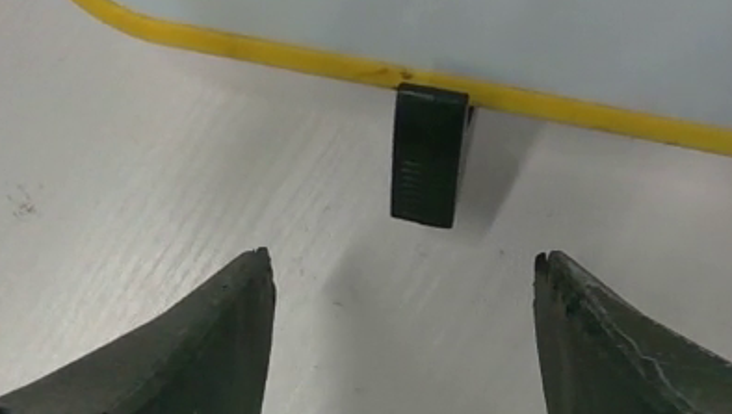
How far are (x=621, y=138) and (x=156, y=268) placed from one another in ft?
0.360

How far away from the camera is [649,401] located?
0.080 meters

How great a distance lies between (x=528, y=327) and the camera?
0.177 meters

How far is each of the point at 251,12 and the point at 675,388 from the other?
0.451 feet

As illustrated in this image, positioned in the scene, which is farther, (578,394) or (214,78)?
(214,78)

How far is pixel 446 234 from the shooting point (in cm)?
18.1

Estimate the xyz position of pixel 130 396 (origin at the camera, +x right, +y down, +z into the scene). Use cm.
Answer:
(-2.4, 1.9, 8.4)

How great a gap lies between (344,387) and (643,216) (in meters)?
0.077

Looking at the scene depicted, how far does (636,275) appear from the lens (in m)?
0.175

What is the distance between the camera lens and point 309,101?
0.187 metres

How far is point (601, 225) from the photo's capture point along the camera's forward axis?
0.177m

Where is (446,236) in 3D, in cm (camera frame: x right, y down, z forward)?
(1.8, 0.7, 18.0)

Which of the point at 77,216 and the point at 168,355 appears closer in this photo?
the point at 168,355

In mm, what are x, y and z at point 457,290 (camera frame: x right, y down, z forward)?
(21, 19, 179)

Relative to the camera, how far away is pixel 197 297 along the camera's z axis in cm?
11.9

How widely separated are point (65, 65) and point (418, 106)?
9.2cm

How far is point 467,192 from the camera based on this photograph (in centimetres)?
18.1

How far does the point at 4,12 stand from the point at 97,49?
0.026 meters

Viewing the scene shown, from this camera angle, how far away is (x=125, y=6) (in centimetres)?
19.2

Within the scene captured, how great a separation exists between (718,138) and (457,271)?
6.5 cm
